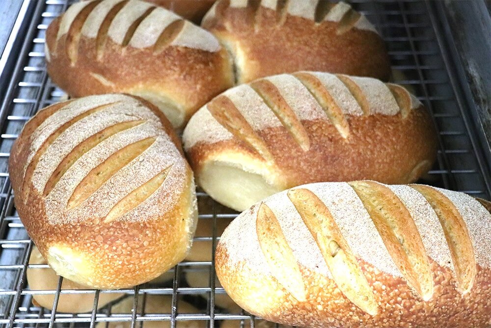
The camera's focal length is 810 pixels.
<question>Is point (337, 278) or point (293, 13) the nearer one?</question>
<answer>point (337, 278)</answer>
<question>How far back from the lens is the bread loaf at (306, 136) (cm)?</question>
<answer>~79.5 centimeters</answer>
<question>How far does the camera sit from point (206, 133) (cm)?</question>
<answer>~81.7 centimeters</answer>
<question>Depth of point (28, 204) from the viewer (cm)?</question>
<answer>~74.9 centimeters</answer>
